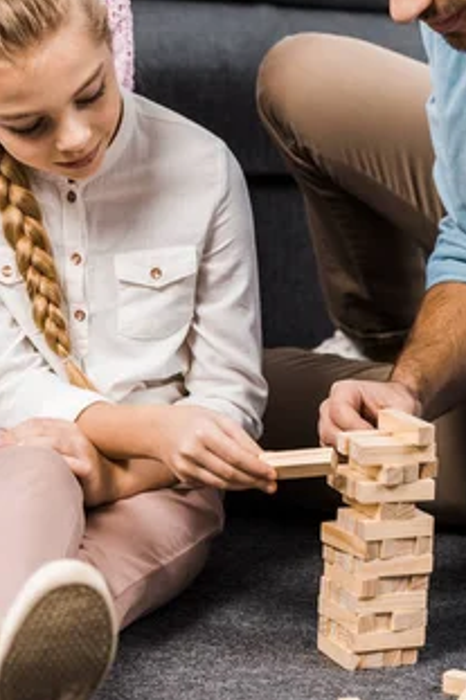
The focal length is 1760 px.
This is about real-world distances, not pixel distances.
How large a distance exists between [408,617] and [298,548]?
368 millimetres

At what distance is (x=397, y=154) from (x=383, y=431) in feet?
1.97

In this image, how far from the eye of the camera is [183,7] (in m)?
2.87

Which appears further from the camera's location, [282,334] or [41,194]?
[282,334]

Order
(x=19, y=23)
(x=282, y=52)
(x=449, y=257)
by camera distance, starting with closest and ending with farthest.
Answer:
(x=19, y=23) < (x=449, y=257) < (x=282, y=52)

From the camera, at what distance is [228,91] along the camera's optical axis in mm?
2554

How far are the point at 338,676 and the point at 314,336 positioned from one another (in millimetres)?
1101

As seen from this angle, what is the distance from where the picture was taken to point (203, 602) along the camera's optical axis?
5.81 ft

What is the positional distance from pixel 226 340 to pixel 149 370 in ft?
0.27

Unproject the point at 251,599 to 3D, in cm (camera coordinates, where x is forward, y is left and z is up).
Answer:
(178, -2, -25)

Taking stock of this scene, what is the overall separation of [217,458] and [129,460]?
0.60 ft

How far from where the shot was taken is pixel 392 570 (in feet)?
5.12

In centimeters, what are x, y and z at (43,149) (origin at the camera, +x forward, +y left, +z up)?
(161, 17, 18)

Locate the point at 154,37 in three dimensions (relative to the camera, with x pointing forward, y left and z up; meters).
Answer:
(2.60, 0.12, 0.47)

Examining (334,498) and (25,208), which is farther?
(334,498)

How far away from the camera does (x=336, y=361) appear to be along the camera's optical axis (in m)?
2.07

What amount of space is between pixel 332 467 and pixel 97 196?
374mm

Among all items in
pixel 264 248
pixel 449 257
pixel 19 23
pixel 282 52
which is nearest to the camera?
pixel 19 23

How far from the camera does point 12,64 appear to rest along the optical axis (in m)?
1.55

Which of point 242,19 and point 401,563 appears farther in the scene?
point 242,19

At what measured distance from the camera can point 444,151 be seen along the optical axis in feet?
5.91

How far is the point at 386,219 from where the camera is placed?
7.20 feet

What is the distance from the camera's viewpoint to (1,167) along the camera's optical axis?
168 centimetres
